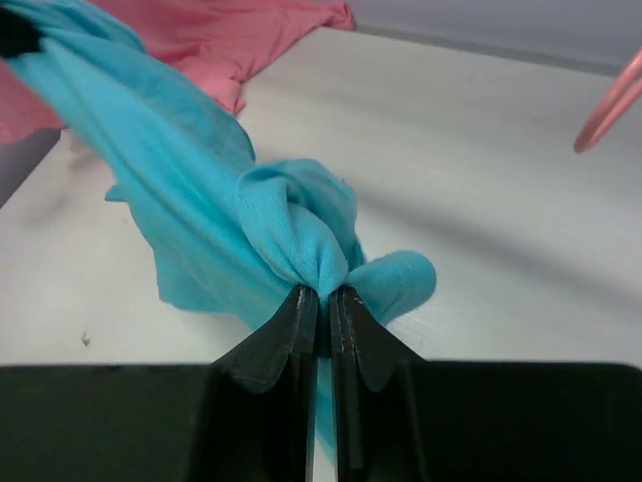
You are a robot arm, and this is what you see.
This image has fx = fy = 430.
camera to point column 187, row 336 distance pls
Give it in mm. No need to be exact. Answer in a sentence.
It's 480 mm away.

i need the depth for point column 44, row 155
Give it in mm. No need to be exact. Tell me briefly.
696 mm or so.

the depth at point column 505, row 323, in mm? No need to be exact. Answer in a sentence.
It's 410 mm away.

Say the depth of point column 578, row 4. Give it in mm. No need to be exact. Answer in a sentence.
It's about 495 mm away.

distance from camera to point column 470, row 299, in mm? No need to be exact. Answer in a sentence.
It's roughly 428 mm from the lens.

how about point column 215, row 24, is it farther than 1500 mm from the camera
No.

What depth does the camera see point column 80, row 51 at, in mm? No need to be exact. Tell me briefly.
222 mm from the camera.

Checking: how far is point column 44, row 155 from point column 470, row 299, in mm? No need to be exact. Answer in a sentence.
The distance is about 690 mm.

